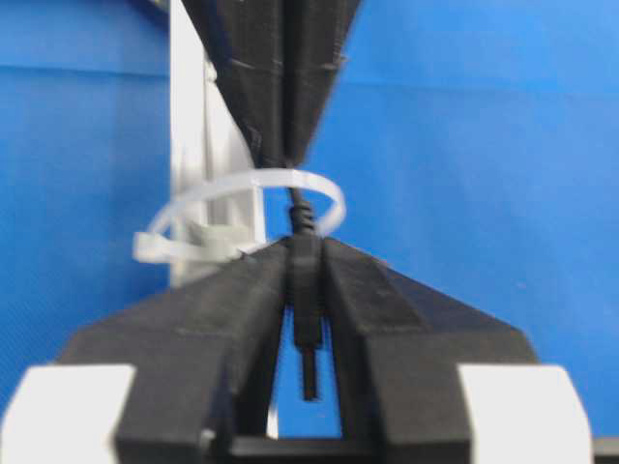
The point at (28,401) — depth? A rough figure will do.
It's 65 millimetres away.

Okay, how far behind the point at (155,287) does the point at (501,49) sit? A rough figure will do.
84 millimetres, approximately.

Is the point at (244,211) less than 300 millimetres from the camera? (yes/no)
Yes.

